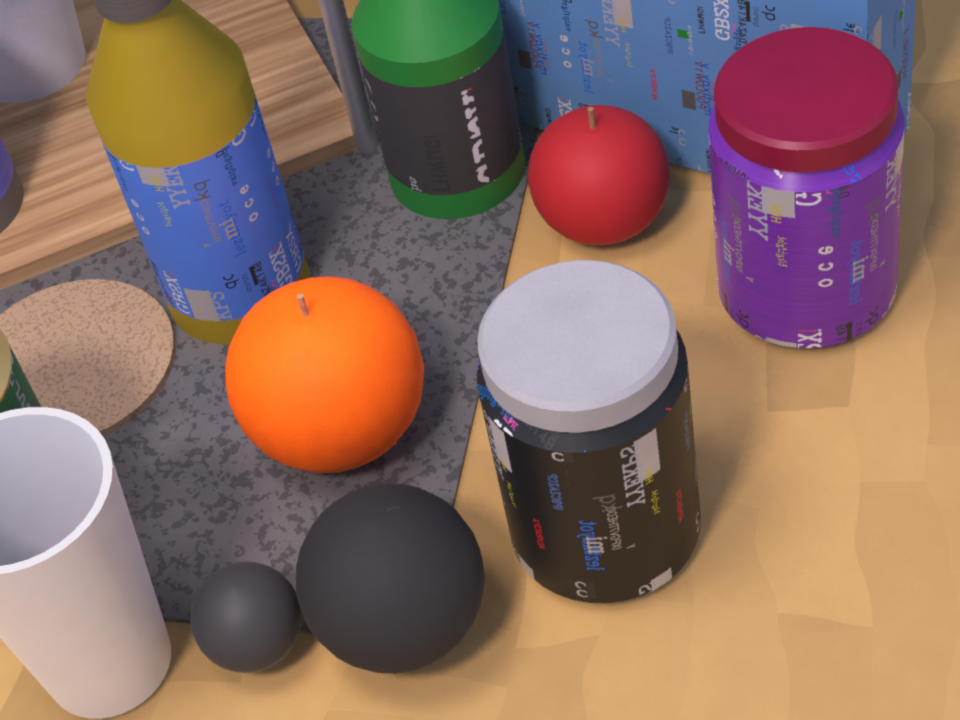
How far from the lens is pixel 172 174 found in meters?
0.704

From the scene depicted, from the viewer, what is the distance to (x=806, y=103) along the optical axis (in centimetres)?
66.6

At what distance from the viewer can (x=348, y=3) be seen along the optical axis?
0.922m

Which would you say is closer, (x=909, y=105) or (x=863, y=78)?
(x=863, y=78)

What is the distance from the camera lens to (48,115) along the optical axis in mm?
880

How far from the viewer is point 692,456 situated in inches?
25.40

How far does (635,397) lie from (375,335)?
0.435 ft

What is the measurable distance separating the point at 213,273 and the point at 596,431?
0.708ft

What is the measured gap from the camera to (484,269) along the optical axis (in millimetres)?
787

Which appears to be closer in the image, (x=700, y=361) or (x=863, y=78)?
(x=863, y=78)

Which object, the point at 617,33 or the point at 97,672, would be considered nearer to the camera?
the point at 97,672

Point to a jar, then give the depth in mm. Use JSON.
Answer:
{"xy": [591, 429], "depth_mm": 595}

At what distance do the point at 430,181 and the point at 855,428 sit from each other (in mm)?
212

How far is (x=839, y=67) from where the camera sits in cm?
67.6

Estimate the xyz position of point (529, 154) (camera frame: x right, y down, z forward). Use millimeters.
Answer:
(22, -92, 829)

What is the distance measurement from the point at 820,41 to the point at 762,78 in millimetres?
29

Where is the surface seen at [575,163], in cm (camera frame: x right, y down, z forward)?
(3.9, -8.0, 75.3)

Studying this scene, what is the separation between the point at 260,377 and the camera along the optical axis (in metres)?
0.683

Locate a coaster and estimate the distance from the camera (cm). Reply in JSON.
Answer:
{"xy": [92, 349], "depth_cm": 78.4}
